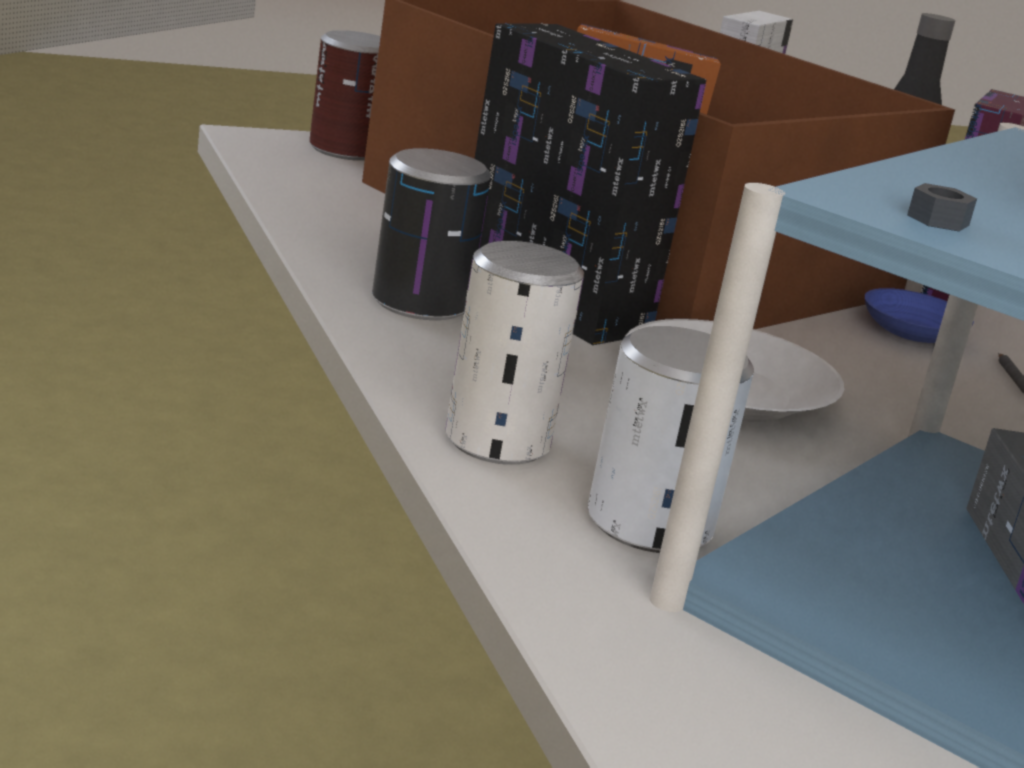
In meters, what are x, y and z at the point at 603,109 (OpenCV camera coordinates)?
(0.065, -0.194, 1.076)

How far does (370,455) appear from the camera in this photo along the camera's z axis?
117.26 inches

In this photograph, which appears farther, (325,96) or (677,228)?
(325,96)

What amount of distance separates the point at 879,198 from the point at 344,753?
5.171ft

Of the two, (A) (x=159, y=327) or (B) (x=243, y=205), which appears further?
(A) (x=159, y=327)

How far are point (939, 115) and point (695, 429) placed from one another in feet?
2.077

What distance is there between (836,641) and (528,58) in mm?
543

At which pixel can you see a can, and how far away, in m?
(655, 435), 0.817 m

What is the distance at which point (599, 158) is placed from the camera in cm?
108.6

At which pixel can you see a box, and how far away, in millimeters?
[588,163], 1095 millimeters

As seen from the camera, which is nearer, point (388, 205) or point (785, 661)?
point (785, 661)

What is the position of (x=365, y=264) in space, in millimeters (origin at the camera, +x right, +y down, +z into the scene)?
(-116, -94, 1202)

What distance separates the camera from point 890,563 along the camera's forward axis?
84.4cm

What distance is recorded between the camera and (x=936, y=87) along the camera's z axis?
4.446ft

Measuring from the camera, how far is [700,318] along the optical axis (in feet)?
3.781

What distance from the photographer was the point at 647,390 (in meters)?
0.812

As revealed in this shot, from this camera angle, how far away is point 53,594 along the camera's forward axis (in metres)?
2.367

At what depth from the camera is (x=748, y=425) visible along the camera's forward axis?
40.64 inches

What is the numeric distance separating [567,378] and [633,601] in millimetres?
287
